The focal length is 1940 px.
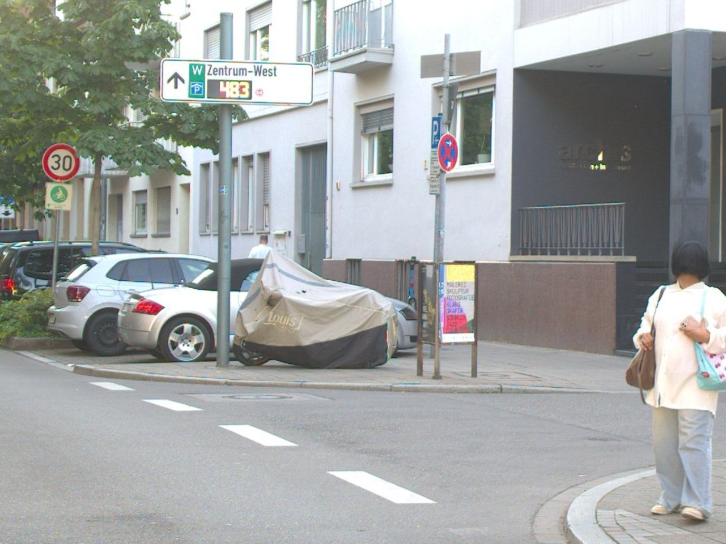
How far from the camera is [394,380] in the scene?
21071 millimetres

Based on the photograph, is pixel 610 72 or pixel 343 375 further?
pixel 610 72

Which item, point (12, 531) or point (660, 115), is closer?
point (12, 531)

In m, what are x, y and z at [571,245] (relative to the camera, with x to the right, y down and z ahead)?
(3.06, -0.38, 28.44)

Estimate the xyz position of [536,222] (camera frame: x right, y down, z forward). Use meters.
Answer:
(2.53, -0.72, 28.22)

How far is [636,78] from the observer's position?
28.6 metres

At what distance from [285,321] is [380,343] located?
3.73 feet

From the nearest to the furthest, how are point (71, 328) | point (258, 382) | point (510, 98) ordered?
point (258, 382) < point (71, 328) < point (510, 98)

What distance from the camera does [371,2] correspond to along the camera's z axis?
35.7 m

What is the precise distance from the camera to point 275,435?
1488 cm

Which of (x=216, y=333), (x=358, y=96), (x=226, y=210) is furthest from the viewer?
(x=226, y=210)

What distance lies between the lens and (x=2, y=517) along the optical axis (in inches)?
412

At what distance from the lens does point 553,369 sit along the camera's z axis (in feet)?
75.1

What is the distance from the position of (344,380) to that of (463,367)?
2650 millimetres

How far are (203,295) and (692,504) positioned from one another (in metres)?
14.8

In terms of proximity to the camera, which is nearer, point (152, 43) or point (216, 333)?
point (216, 333)

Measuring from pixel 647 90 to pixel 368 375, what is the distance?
8.83m

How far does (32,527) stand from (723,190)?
1964cm

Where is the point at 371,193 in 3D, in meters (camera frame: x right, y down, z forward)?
(0.16, -1.42, 35.41)

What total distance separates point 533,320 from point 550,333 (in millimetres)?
734

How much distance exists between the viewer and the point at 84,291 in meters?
27.2

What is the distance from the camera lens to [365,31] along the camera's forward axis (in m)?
34.4

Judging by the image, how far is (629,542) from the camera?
9.91 m
